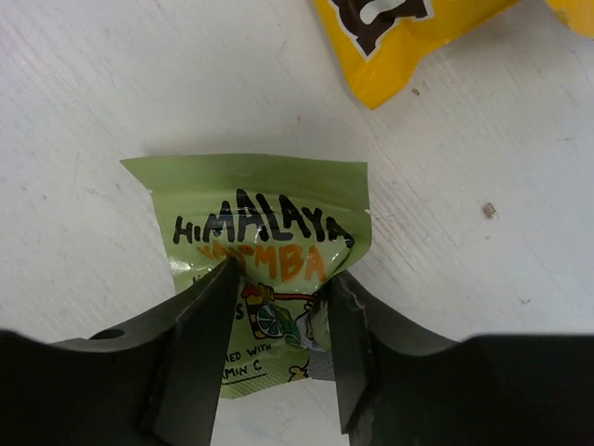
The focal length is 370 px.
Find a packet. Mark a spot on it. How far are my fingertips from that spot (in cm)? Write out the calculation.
Where the fingertips would meet: pixel (281, 269), depth ≈ 14.9 cm
Packet: pixel (288, 216), depth ≈ 12.5 cm
Ahead = object depth - fingertip depth = 12.5 - 14.9 = -2.4 cm
Right of the fingertips ≈ 0.3 cm
Down from the fingertips ≈ -2.1 cm
Straight-line distance = √(ahead² + right² + down²) = √((-2.4)² + 0.3² + (-2.1)²) = 3.2 cm
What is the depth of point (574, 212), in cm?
14.5
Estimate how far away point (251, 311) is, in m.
0.14
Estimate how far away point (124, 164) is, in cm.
13.9
